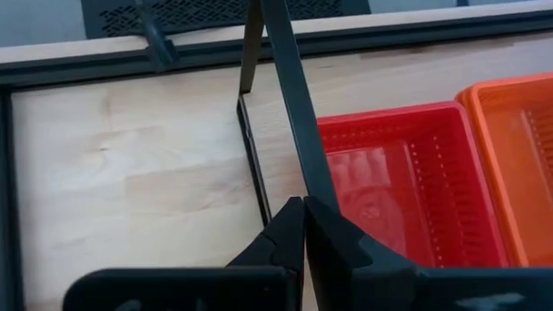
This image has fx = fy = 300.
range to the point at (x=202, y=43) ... 29.1 cm
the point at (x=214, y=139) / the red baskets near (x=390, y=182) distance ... 17.3 cm
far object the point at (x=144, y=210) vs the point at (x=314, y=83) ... The point at (x=314, y=83)
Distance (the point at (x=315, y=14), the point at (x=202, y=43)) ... 43.9 cm
